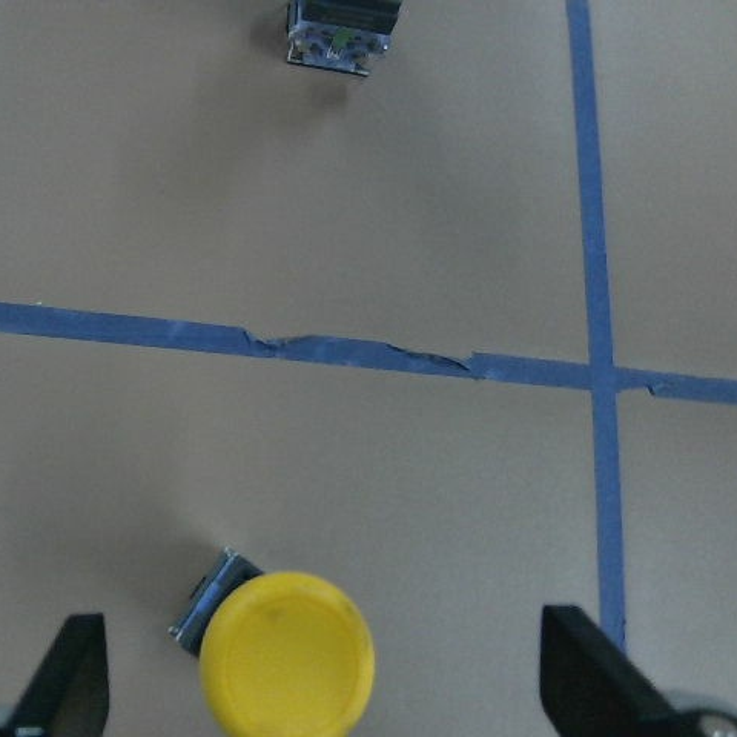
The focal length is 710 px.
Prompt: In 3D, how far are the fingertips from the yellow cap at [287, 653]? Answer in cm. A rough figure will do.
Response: 1 centimetre.

